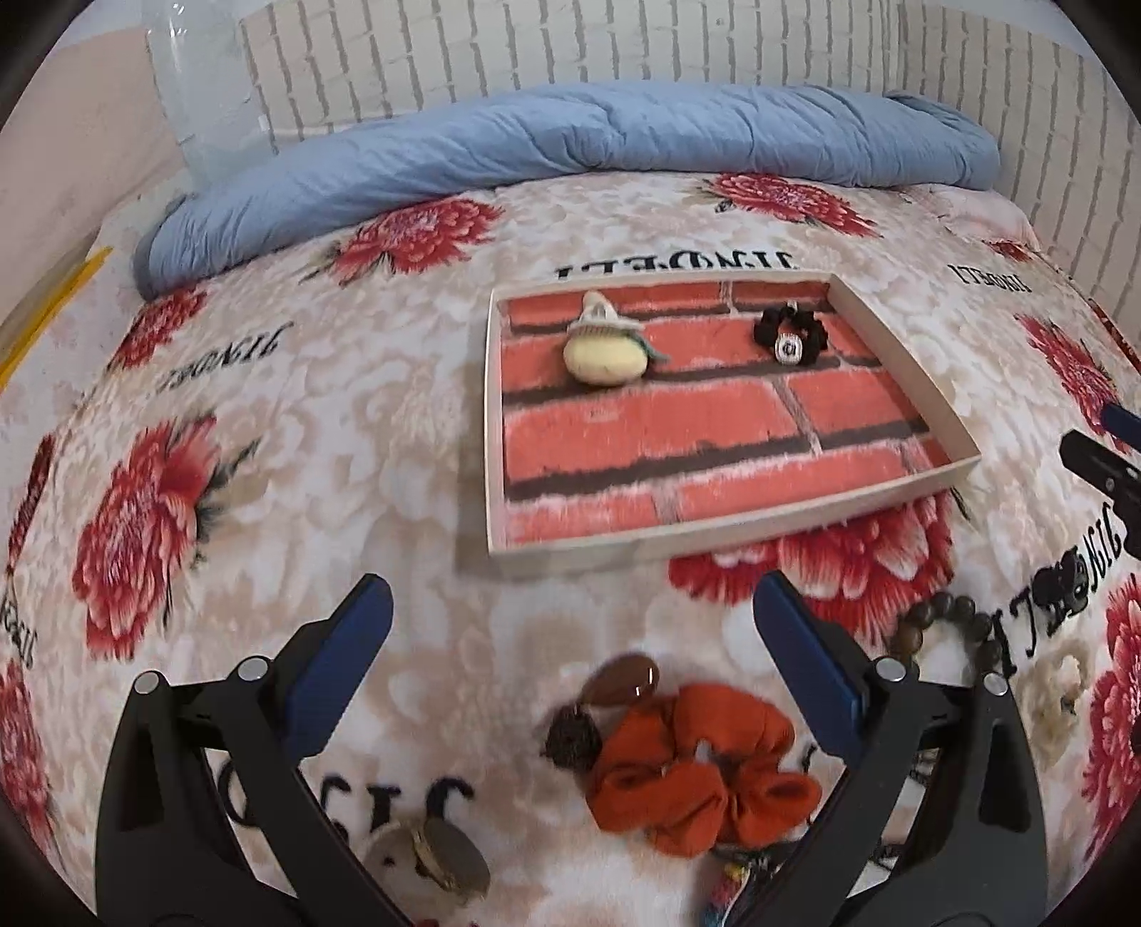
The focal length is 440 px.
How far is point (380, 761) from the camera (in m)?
0.164
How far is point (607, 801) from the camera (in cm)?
12.5
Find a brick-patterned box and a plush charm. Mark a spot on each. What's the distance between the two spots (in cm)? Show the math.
Brick-patterned box: at (727, 446), depth ≈ 26.8 cm
Plush charm: at (607, 349), depth ≈ 28.3 cm
Gap across the image ≈ 9.8 cm
Depth gap = 28.3 − 26.8 = 1.5 cm
Straight-line distance = √(gap across the image² + depth gap²) = √(9.8² + 1.5²) = 9.9 cm
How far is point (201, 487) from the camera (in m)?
0.276
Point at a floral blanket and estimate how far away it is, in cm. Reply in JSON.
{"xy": [279, 433], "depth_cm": 31.0}
